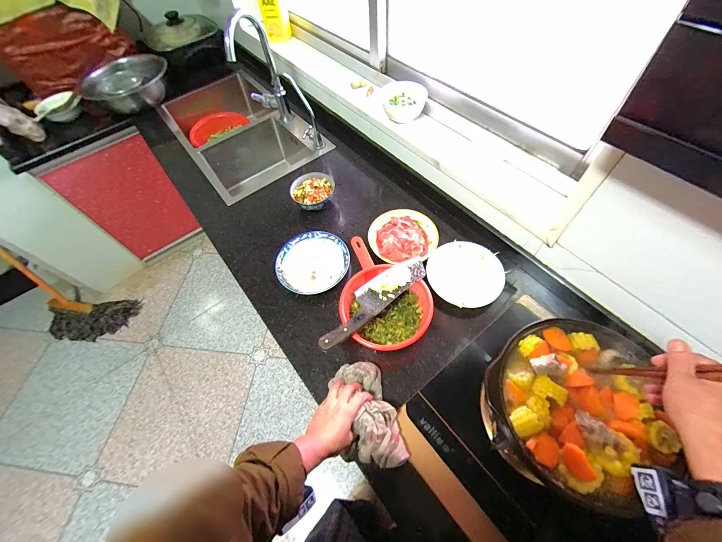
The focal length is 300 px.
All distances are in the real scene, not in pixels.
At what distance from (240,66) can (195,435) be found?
153.4 cm

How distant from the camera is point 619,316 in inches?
23.71

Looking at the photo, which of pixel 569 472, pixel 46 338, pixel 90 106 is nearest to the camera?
pixel 569 472

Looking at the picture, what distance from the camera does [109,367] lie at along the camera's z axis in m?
1.39

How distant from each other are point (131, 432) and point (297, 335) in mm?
1126

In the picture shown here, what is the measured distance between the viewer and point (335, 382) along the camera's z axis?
60.4 cm

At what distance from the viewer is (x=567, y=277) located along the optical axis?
2.151 ft

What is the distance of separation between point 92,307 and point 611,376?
78.75 inches

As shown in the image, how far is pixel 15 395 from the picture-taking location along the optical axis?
131.7cm

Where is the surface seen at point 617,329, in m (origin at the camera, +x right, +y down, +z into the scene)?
(0.514, 0.117, 0.610)

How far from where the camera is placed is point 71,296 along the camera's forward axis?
1507 mm

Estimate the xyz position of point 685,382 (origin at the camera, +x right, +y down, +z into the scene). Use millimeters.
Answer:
(331, 114, 310)

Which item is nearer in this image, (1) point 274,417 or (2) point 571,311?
(2) point 571,311

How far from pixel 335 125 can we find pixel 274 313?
2.375ft

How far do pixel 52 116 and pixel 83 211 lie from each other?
1.341 feet

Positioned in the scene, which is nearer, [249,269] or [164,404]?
[249,269]

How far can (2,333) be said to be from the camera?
154.5 centimetres

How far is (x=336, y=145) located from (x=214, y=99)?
64.5 cm

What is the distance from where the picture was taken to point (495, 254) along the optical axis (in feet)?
2.37

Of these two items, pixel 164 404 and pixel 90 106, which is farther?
pixel 164 404

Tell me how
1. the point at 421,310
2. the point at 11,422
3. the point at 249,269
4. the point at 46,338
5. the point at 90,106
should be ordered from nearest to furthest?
the point at 421,310, the point at 249,269, the point at 90,106, the point at 11,422, the point at 46,338

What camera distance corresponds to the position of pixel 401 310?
0.67 meters

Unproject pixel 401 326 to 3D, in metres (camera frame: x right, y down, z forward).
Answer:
(0.085, 0.119, 0.647)
